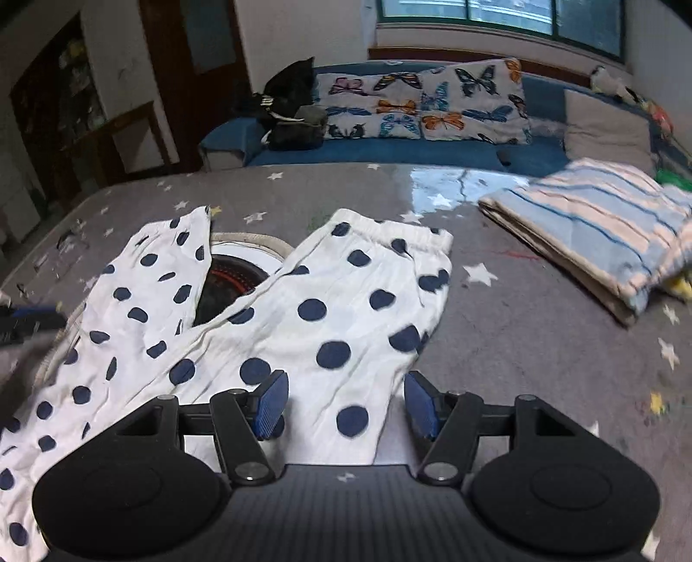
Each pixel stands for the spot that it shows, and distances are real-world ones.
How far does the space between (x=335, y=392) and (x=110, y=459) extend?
0.480ft

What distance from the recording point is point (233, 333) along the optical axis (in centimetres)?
23.1

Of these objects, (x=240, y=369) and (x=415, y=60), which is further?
(x=415, y=60)

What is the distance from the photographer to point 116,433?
0.206ft

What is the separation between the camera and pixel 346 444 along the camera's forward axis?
163mm

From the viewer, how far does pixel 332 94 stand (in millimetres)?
1543

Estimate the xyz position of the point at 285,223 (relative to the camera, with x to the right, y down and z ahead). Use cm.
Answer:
(-6.6, -8.3, 34.2)

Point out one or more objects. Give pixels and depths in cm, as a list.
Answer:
- folded striped blanket (606, 228): 21.2 cm
- blue sofa (389, 149): 133.2 cm
- white polka-dot trousers (302, 320): 23.4 cm
- dark bag (299, 126): 135.4 cm
- grey star-print counter (540, 346): 19.8 cm

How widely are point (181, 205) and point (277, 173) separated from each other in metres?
0.154

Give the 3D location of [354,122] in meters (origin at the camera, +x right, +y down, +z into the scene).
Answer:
(0.043, -0.918, 1.484)

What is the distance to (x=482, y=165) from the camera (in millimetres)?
1180

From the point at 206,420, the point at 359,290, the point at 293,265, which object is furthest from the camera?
the point at 293,265

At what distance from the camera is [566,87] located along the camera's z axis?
1.183 metres

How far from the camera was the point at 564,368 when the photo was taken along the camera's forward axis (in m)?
0.182

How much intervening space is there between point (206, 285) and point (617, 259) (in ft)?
1.228

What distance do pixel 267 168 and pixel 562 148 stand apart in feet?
5.674

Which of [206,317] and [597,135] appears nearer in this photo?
[206,317]

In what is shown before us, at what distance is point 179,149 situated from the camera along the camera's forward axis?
2.321 metres
